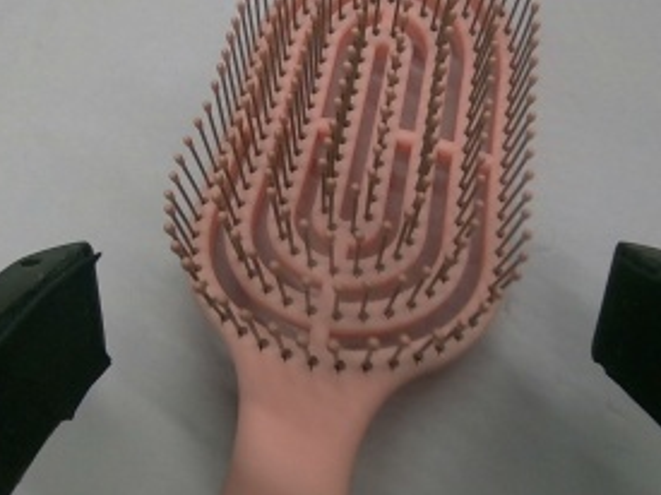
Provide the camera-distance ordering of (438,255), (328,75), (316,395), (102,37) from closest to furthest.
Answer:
(316,395) < (438,255) < (328,75) < (102,37)

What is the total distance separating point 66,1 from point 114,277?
0.10 metres

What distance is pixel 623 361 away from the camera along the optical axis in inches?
3.39

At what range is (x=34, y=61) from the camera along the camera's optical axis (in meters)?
0.15

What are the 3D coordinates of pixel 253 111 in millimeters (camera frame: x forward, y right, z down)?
(129, -19, -34)

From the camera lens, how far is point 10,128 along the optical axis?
14.0cm

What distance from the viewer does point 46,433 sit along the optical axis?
0.07 m

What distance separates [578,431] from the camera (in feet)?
0.36

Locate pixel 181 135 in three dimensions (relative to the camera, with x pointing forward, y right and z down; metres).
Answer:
(0.140, -0.040, -0.030)

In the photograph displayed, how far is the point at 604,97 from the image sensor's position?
0.474ft

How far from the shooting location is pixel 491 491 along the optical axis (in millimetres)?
103

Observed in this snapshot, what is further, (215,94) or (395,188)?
(215,94)

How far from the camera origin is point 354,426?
89 millimetres

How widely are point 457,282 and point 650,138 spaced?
73mm

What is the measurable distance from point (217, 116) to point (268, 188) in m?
0.04

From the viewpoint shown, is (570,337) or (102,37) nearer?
(570,337)

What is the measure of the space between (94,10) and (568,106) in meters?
0.14
